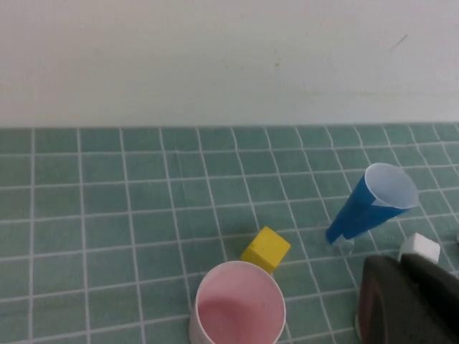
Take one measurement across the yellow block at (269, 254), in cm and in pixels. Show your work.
Real size ≈ 3.5 cm
Endpoints: (252, 241), (279, 262)
Size in pixels = √((279 − 252)² + (262 − 241)²) = 34 px
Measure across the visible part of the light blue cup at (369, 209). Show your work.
Real size ≈ 4.9 cm
Endpoints: (357, 185), (377, 225)
Size in pixels = √((377 − 357)² + (225 − 185)²) = 45 px
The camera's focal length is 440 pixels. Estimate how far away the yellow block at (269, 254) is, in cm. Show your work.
Distance = focal length × real size / size in pixels = 440 × 3.5 / 34 = 45.3 cm
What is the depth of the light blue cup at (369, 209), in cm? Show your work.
Distance = focal length × real size / size in pixels = 440 × 4.9 / 45 = 47.9 cm
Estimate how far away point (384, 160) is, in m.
0.655
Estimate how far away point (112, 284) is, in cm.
43.7
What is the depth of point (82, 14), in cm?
41.6
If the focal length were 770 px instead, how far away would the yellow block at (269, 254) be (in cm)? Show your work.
Distance = focal length × real size / size in pixels = 770 × 3.5 / 34 = 79.3 cm
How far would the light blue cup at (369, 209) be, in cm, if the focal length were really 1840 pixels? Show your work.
Distance = focal length × real size / size in pixels = 1840 × 4.9 / 45 = 200.4 cm
